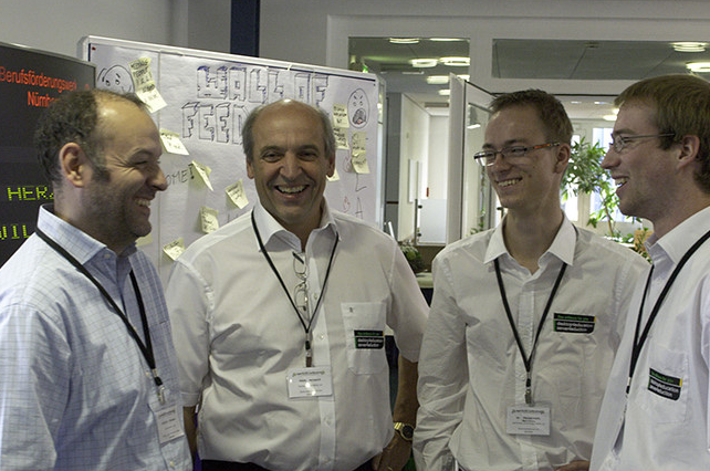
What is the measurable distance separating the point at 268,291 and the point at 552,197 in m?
0.69

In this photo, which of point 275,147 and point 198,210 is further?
point 198,210

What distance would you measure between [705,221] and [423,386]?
0.82 meters

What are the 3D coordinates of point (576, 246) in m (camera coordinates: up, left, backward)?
(-0.02, -0.51, -2.01)

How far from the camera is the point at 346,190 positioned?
12.5 ft

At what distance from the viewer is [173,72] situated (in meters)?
3.20

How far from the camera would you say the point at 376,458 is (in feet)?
6.83

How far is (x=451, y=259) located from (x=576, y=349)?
1.17ft

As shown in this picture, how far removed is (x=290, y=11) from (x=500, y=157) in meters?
4.58

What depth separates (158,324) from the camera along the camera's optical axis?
1.70 metres

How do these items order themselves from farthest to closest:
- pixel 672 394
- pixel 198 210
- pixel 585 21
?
pixel 585 21, pixel 198 210, pixel 672 394

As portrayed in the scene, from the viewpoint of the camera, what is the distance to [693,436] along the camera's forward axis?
1.38 metres

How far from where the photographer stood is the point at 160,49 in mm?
3184

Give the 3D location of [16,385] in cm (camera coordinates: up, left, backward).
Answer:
(-22, 51, -130)

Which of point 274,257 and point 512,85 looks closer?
point 274,257

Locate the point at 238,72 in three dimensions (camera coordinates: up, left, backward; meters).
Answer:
(0.62, 0.45, -3.39)

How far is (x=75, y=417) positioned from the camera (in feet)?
4.66

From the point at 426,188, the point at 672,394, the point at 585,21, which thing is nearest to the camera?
the point at 672,394

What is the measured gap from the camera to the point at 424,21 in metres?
6.27

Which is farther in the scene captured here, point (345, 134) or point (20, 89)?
point (345, 134)

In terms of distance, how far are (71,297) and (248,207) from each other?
6.44 feet

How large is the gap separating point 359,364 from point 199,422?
0.39 meters

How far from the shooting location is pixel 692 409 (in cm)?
139
